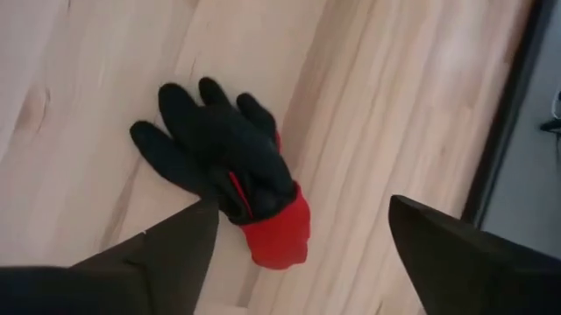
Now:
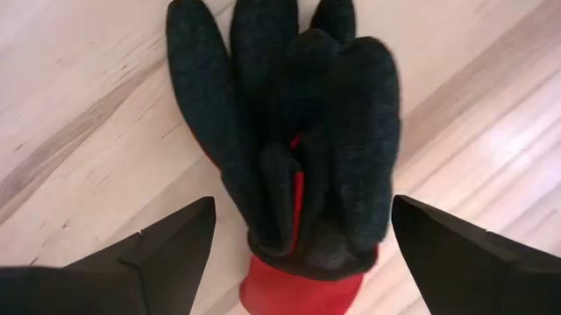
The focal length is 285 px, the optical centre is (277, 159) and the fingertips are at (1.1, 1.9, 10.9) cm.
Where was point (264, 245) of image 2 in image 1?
[235, 216]
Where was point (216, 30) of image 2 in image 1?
[157, 129]
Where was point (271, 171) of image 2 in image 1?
[218, 180]
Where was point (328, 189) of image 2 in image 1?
[248, 172]
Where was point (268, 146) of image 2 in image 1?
[211, 169]
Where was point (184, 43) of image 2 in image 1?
[146, 143]
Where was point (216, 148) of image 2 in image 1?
[188, 184]
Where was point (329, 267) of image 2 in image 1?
[269, 208]
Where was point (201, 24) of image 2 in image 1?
[148, 130]
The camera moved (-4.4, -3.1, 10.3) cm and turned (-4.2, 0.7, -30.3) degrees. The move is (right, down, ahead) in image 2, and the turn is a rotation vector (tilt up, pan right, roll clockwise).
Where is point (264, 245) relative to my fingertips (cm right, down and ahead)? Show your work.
Match in image 1: (235, 216)
Lens distortion: small
Without the rotation = (235, 216) rotated by (4.2, -0.7, 30.3) degrees = (214, 166)
Disparity in y = 166 − 245 = -79 px
Pixels from centre = 166 − 159 = 7 px
Depth = (focal length × move down − pixels from centre × move ahead) ÷ disparity = (285 × (-3.1) − 7 × 10.3) ÷ (-79) = (-883.5 − 72.1) ÷ (-79) = -955.6 ÷ (-79) = 12.1 cm
Right of the camera = (x − centre x) × depth ÷ focal length = (264 − 277) × 12.1 ÷ 285 = -0.6 cm
Down from the camera = (y − centre y) × depth ÷ focal length = (245 − 159) × 12.1 ÷ 285 = 3.7 cm
From the fingertips = (right, down, depth) − fingertips = (-0.6, 3.7, 12.1) − (1.1, 1.9, 10.9) = (-1.7, 1.8, 1.2) cm
Between the fingers? no
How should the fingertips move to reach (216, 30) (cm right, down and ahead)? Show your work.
Match in image 1: (157, 129)
Lens distortion: small
Without the rotation = (157, 129) rotated by (4.2, -0.7, 30.3) degrees = (189, 49)
Disparity in x = 189 − 216 = -27 px
Pixels from centre = 189 − 277 = -88 px
Depth = (focal length × move right − pixels from centre × move ahead) ÷ disparity = (285 × (-4.4) − (-88) × 10.3) ÷ (-27) = (-1254 − (-906.4)) ÷ (-27) = -347.6 ÷ (-27) = 12.9 cm
Right of the camera = (x − centre x) × depth ÷ focal length = (216 − 277) × 12.9 ÷ 285 = -2.8 cm
Down from the camera = (y − centre y) × depth ÷ focal length = (30 − 159) × 12.9 ÷ 285 = -5.8 cm
From the fingertips = (right, down, depth) − fingertips = (-2.8, -5.8, 12.9) − (1.1, 1.9, 10.9) = (-3.9, -7.7, 2.0) cm
Between the fingers? no
